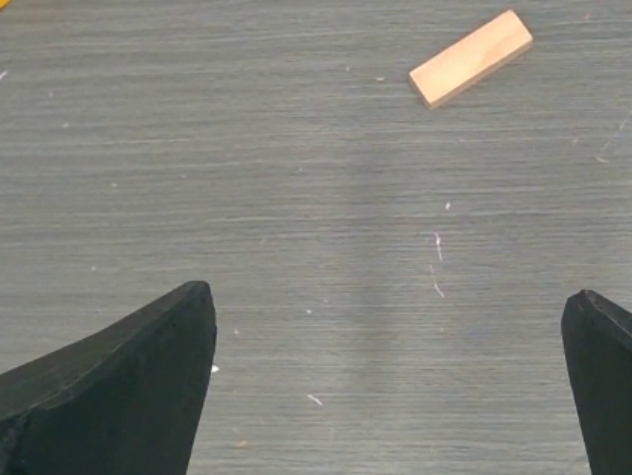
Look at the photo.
> is the camera less than 17 cm away from point (x=576, y=31)
True or false?
false
> is the camera less than 20 cm away from point (x=256, y=393)
True or false?
false
> is the camera less than 100 cm away from point (x=129, y=122)
True or false?
true
> is the camera less than 20 cm away from point (x=617, y=279)
True or false?
false
